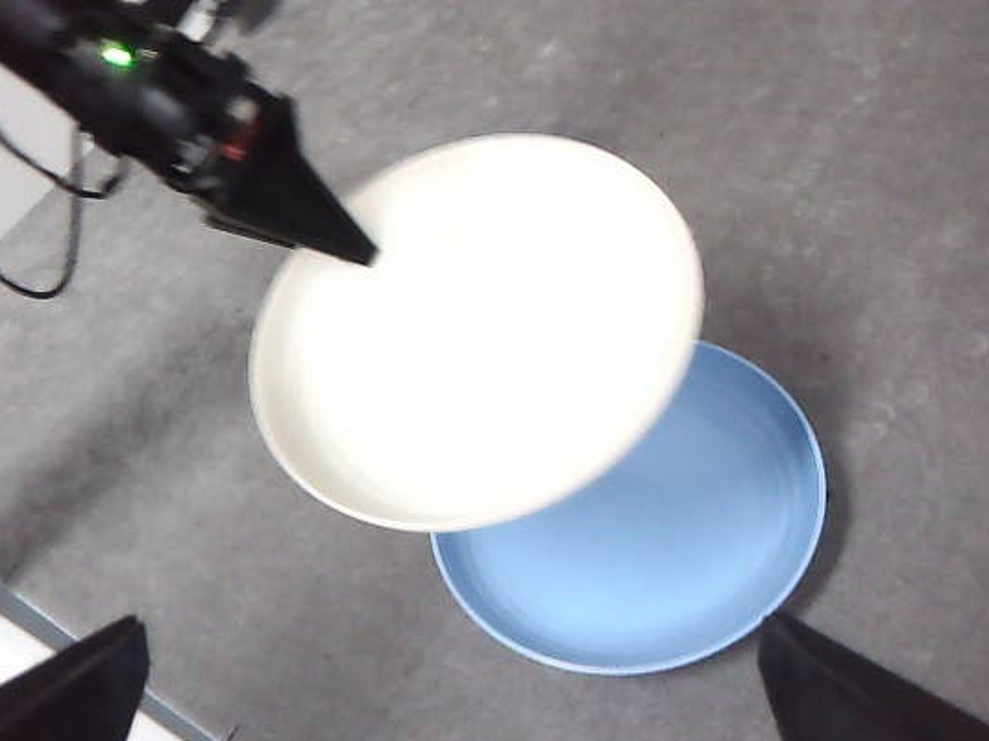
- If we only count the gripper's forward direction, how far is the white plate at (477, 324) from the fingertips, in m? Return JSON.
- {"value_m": 0.259}
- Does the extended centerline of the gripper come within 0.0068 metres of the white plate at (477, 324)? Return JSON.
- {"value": false}
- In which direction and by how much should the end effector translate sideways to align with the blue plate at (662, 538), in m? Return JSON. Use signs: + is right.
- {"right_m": 0.107}
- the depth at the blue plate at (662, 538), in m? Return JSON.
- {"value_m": 0.428}
